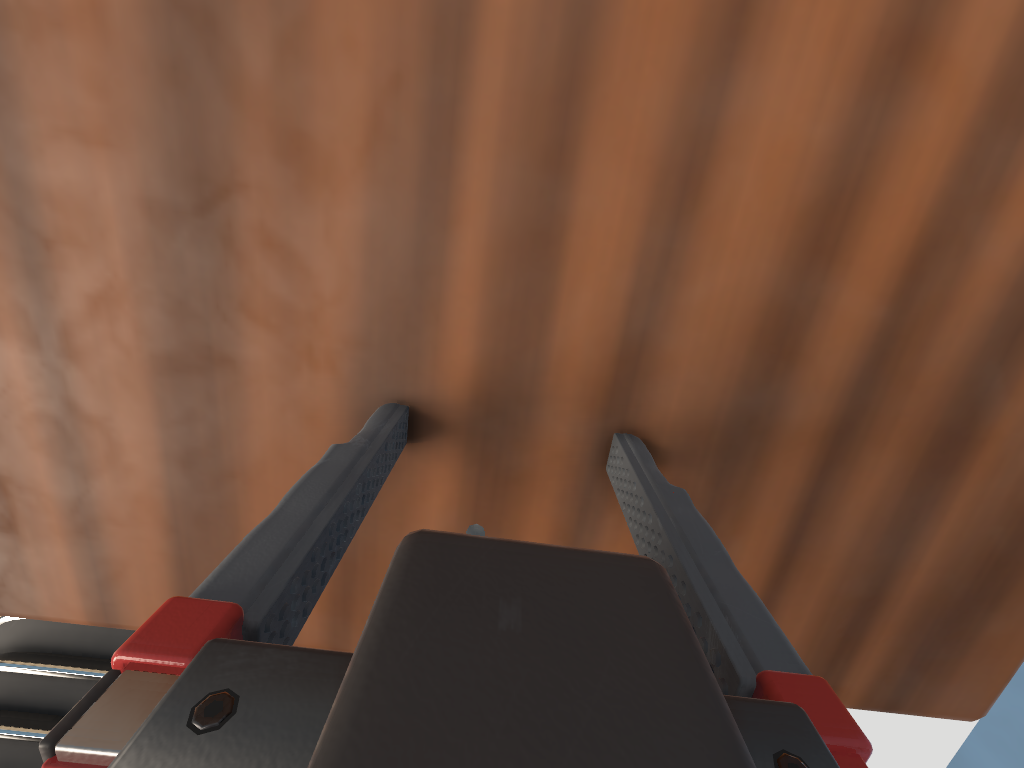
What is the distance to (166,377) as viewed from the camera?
16.1 centimetres

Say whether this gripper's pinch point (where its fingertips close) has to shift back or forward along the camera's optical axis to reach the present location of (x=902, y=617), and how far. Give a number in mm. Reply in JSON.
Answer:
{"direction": "forward", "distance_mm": 26}

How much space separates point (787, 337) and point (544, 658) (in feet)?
0.521

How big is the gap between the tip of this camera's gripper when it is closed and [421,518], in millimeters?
54

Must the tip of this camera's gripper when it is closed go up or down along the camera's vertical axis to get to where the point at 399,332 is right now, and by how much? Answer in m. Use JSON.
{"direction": "up", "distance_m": 0.041}

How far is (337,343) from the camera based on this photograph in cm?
15.6

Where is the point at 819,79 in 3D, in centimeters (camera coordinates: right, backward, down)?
(9.4, -12.8, -9.3)

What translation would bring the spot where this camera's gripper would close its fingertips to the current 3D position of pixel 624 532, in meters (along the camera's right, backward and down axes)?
(0.050, -0.013, 0.043)

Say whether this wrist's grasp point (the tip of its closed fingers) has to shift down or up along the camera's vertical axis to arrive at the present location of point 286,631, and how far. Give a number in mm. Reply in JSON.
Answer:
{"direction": "down", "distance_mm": 25}

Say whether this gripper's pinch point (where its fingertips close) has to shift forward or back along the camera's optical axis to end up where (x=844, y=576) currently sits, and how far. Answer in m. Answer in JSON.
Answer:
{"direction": "forward", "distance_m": 0.019}

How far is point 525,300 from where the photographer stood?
0.492ft

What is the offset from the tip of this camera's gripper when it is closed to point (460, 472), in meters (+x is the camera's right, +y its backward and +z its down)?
(-0.020, -0.005, 0.015)

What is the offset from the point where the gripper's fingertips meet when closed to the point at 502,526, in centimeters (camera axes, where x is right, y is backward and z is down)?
(-0.3, -1.3, 4.0)

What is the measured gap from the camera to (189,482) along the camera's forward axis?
17.6cm

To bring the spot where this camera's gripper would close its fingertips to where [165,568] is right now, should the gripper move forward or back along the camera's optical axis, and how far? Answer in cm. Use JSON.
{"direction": "forward", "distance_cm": 2.3}

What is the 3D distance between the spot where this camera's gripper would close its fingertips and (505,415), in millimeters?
10

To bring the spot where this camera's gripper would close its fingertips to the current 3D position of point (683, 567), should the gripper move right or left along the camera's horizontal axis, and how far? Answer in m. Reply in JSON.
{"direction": "right", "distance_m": 0.040}

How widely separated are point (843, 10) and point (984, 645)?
0.276 metres

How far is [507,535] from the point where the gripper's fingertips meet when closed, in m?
0.047

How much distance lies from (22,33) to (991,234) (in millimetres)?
316
